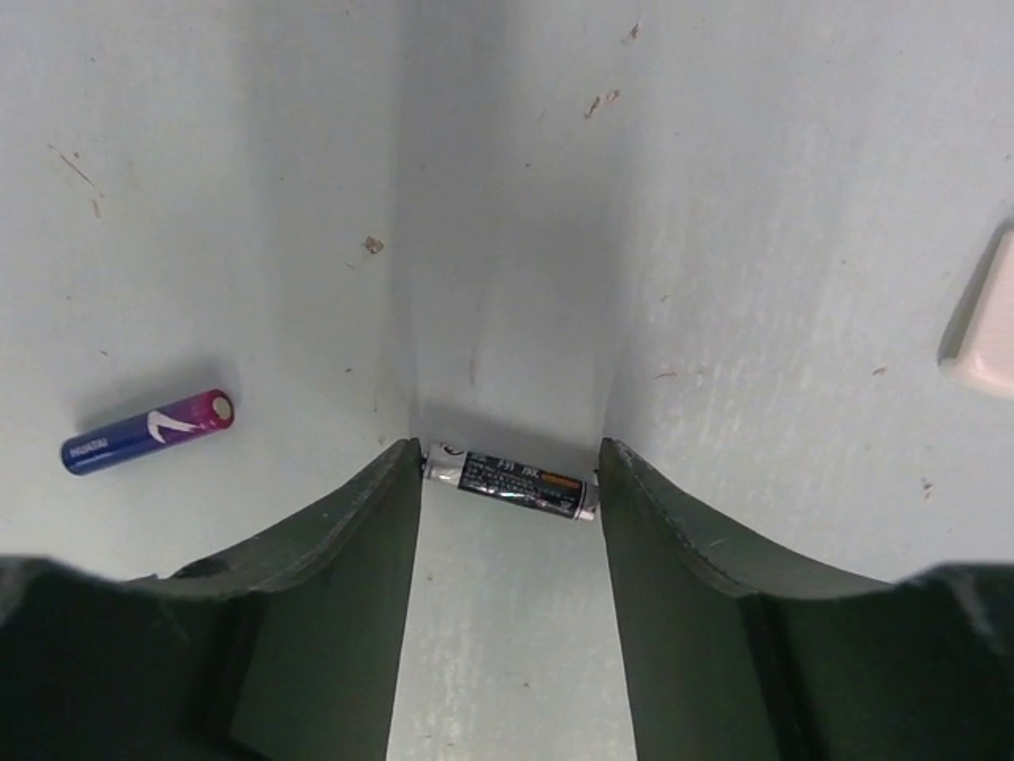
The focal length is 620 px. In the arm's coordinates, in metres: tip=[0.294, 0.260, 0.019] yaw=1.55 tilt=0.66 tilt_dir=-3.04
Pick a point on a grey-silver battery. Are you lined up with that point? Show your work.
Grey-silver battery: at (510, 481)
Spot straight below the gripper: (510, 450)
Offset right in the image ≈ 0.000 m
Offset up in the image ≈ -0.007 m
Image right, in the arm's axes = (cos(yaw), sin(yaw)) = (cos(1.55), sin(1.55)) = (0.021, 1.000)
Image up, in the arm's axes = (-sin(yaw), cos(yaw)) = (-1.000, 0.021)
Move = offset right * image right + offset up * image up = 0.000 * (0.021, 1.000) + (-0.007) * (-1.000, 0.021) = (0.007, 0.000) m
New position = tip + move = (0.294, 0.260) + (0.007, 0.000) = (0.301, 0.260) m
Distance to move = sqrt(0.007^2 + 0.000^2) = 0.007 m
Lined up (within 0.02 m)? 0.007 < 0.02, so yes
